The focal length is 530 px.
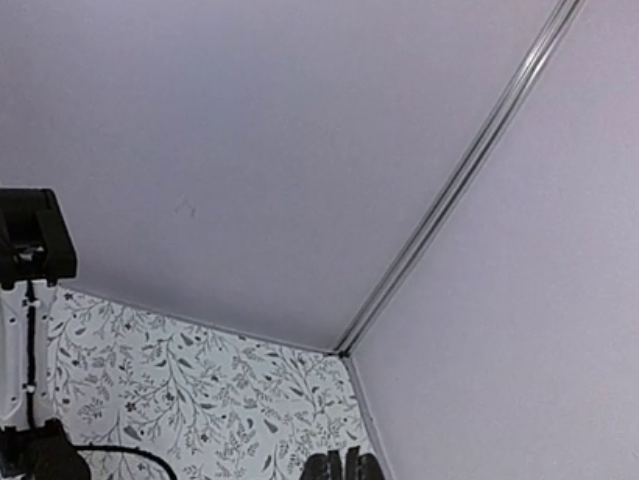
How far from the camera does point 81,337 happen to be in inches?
33.00

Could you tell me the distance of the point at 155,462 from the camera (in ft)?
2.362

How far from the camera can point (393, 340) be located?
42.14 inches

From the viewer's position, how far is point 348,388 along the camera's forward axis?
108.0 cm

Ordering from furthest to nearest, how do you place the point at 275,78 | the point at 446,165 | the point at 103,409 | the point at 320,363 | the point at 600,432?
the point at 320,363
the point at 446,165
the point at 275,78
the point at 103,409
the point at 600,432

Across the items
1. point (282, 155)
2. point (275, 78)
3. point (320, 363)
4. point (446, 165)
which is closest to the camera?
point (275, 78)

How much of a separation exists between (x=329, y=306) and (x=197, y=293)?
0.285 metres

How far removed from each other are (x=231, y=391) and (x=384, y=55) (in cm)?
64.5

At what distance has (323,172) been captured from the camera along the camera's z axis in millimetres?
958

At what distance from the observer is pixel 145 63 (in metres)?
0.786

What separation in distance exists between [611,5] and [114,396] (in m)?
1.049

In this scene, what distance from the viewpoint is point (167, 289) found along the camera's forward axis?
1034 millimetres

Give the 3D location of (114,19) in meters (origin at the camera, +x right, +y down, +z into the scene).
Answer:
(-0.322, -0.338, 0.735)

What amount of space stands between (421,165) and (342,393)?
0.481 meters

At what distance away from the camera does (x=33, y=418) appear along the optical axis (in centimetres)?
48.9

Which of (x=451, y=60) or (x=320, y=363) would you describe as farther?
(x=320, y=363)

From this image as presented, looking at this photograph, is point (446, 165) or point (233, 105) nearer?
point (233, 105)

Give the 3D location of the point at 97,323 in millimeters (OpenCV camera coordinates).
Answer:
(-394, 152, 883)

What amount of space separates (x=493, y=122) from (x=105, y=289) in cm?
82.4

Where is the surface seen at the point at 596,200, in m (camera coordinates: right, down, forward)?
(0.408, -0.054, 0.711)

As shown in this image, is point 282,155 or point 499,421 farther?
point 282,155

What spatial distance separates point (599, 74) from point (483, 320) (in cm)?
45.5

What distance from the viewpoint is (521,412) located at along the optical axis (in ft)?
2.393
